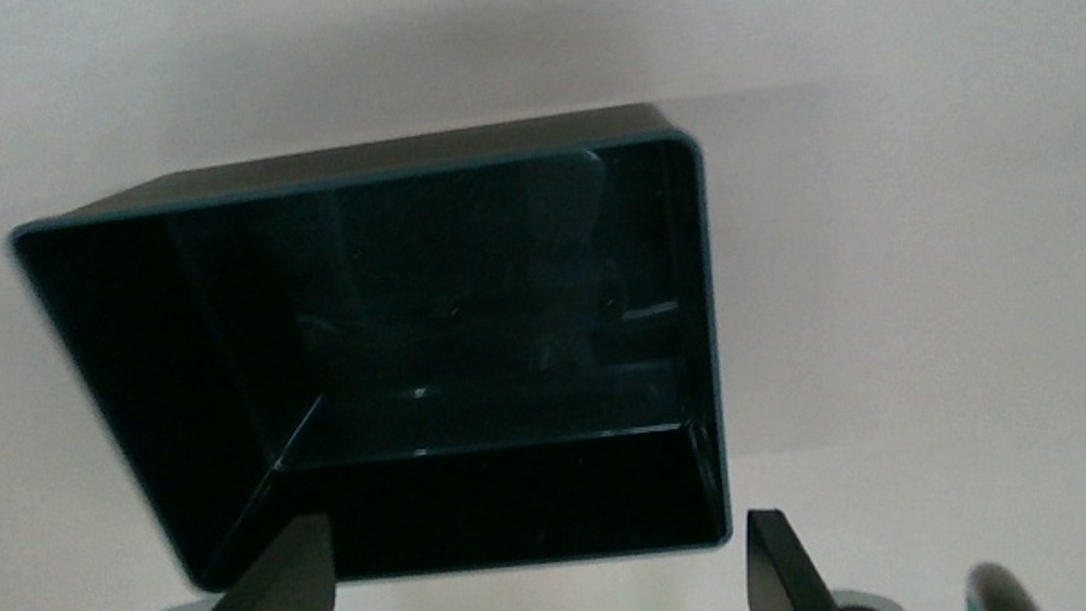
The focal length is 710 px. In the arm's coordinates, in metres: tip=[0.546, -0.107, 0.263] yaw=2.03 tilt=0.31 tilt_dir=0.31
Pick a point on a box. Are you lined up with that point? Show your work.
Box: pixel (439, 340)
Spot straight below the gripper: (583, 185)
Error right in the picture ≈ -0.092 m
Error up in the picture ≈ -0.102 m
Picture right, in the arm's axes = (cos(yaw), sin(yaw)) = (cos(2.03), sin(2.03)) = (-0.443, 0.896)
Picture up, in the arm's axes = (-sin(yaw), cos(yaw)) = (-0.896, -0.443)
Move = error right · picture right + error up · picture up = -0.092 · (-0.443, 0.896) + (-0.102) · (-0.896, -0.443) = (0.132, -0.037) m
New position = tip + move = (0.546, -0.107) + (0.132, -0.037) = (0.678, -0.144) m
Length of the move = √(0.132² + (-0.037)²) = 0.137 m
Lined up (within 0.02 m)? 0.137 ≥ 0.02, so no
